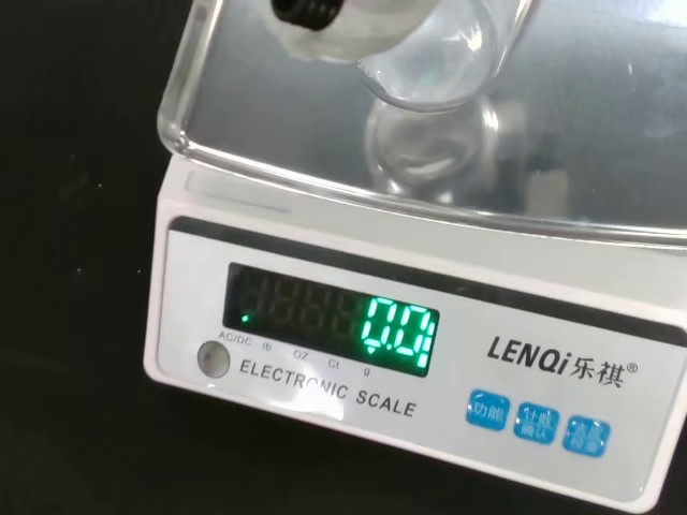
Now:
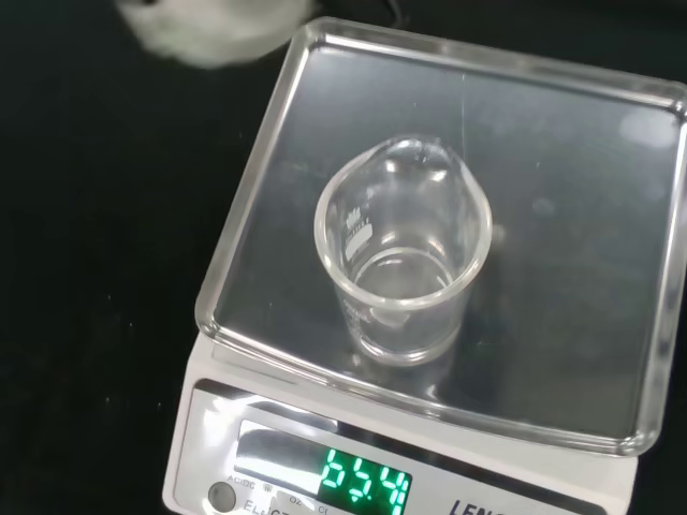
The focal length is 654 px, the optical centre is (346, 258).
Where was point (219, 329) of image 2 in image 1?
[189, 145]
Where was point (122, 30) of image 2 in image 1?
out of view
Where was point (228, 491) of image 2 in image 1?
[220, 352]
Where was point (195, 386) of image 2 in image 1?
[170, 227]
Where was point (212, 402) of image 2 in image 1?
[192, 245]
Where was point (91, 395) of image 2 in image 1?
[60, 266]
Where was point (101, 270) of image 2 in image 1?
[60, 127]
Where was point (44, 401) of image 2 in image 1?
[6, 277]
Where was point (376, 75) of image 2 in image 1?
out of view
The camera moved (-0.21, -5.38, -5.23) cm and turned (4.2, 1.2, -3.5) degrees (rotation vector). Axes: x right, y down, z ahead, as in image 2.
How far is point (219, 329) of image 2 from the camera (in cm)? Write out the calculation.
Match in image 1: (189, 145)
Lens distortion: small
Without the rotation = (189, 145) rotated by (-4.2, -1.2, 3.5) degrees = (182, 184)
Parallax in y = 184 - 329 = -145 px
Pixels from centre = 184 - 258 = -74 px
Depth = (focal length * move down - pixels from centre * move ahead) / parallax = (654 * (-5.38) - (-74) * (-5.23)) / (-145) = (-3518.52 - 387.02) / (-145) = -3905.54 / (-145) = 26.9 cm
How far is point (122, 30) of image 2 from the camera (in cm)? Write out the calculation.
Match in image 1: out of view, so can't triangulate
Depth: about 41.2 cm
